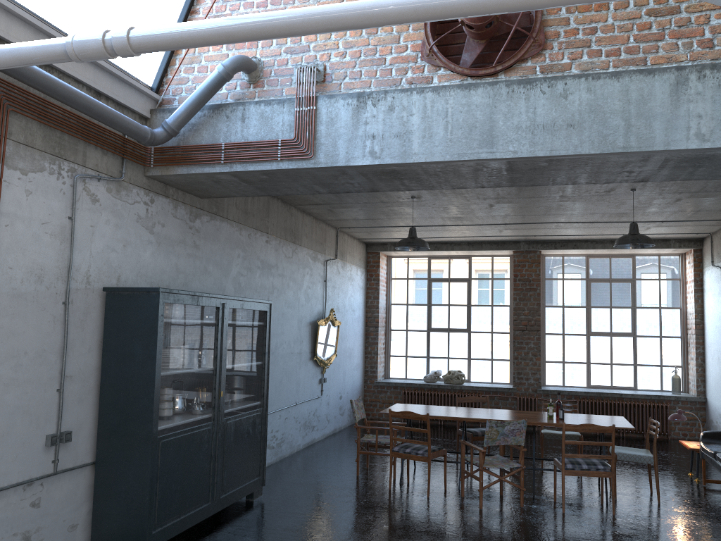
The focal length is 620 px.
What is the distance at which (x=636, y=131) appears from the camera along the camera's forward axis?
4.91 m

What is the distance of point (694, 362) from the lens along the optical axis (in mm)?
12221

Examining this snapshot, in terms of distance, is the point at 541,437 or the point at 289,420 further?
the point at 289,420

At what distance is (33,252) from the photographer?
4770 mm

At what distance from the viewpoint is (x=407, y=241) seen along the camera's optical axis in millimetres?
8786

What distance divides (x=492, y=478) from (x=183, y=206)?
17.7 ft

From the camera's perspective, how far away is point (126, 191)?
585 cm

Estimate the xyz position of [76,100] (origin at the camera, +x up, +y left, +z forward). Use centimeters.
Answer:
(132, 220, 484)

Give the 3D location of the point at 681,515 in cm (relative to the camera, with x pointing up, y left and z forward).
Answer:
(-273, -358, 696)

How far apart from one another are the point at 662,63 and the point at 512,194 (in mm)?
3732

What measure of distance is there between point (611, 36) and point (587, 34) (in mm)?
189

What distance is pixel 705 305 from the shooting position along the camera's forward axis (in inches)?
474

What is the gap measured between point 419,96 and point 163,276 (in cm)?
315

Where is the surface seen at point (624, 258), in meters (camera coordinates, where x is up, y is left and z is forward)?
(0.26, -5.66, 13.36)

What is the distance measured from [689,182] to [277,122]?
5256mm

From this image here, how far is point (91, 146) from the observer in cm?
539

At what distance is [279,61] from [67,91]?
6.51 ft

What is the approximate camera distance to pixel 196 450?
5928 mm

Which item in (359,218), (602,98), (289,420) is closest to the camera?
(602,98)

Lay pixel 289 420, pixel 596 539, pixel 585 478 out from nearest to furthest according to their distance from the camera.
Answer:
pixel 596 539, pixel 585 478, pixel 289 420

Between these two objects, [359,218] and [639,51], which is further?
[359,218]

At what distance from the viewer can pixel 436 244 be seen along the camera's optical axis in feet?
44.7
